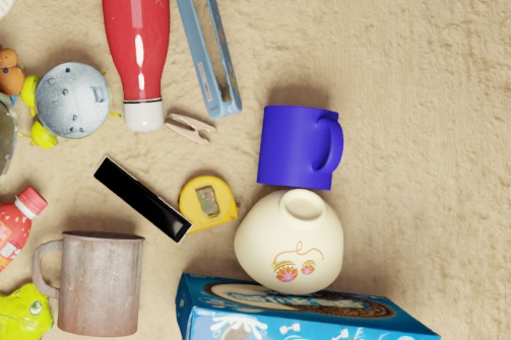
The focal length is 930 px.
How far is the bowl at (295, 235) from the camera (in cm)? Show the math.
Edge pixels: (233, 242), (344, 242)
True size ≈ 11.7 cm
Size in pixels = 344 - 233 = 111 px
Distance = focal length * true size / size in pixels = 930 * 11.7 / 111 = 98.0 cm
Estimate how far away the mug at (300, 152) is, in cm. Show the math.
Edge pixels: (259, 147), (343, 147)
True size ≈ 8.9 cm
Size in pixels = 343 - 259 = 84 px
Distance = focal length * true size / size in pixels = 930 * 8.9 / 84 = 98.5 cm
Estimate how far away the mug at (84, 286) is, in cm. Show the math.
Edge pixels: (31, 275), (141, 275)
True size ≈ 11.9 cm
Size in pixels = 141 - 31 = 110 px
Distance = focal length * true size / size in pixels = 930 * 11.9 / 110 = 100.6 cm
